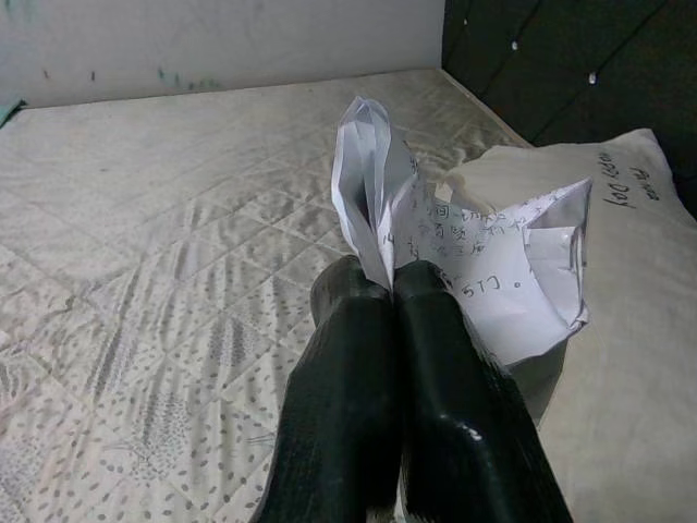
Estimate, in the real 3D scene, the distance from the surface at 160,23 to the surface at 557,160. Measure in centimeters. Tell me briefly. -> ~106.3 cm
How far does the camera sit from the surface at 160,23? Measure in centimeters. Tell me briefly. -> Somewhere near 115.1 cm.
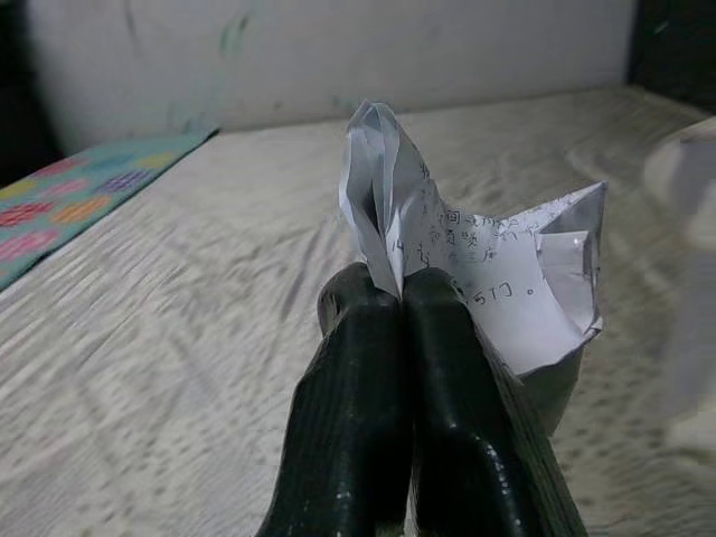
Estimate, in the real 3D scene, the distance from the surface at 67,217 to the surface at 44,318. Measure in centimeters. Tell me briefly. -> ~40.2 cm
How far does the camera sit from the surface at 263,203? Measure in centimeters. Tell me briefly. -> Somewhere near 82.9 cm.
